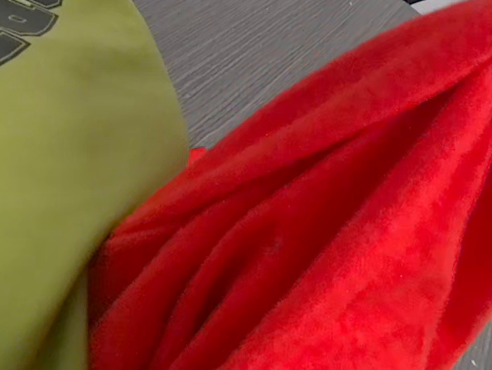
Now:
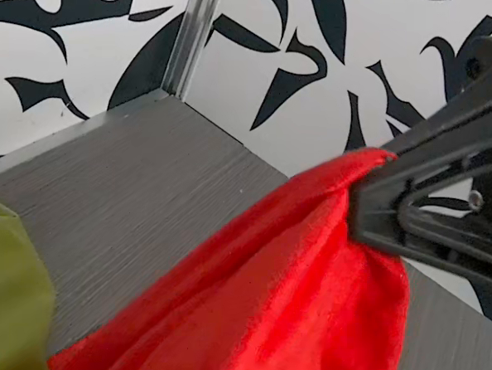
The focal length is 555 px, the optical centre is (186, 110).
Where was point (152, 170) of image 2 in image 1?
out of view
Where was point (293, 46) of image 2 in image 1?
out of view
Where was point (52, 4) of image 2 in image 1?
out of view
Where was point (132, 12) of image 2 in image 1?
out of view
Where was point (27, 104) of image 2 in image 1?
out of view
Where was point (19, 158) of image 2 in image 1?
out of view
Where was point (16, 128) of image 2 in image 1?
out of view
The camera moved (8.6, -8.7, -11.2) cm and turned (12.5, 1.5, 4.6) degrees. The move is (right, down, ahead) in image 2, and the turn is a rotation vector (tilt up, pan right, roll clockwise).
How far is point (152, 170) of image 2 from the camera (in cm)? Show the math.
Same point in image 1: out of view, so can't triangulate
Depth ≈ 70.4 cm
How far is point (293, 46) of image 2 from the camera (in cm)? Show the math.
Same point in image 1: out of view, so can't triangulate
Depth ≈ 81.7 cm
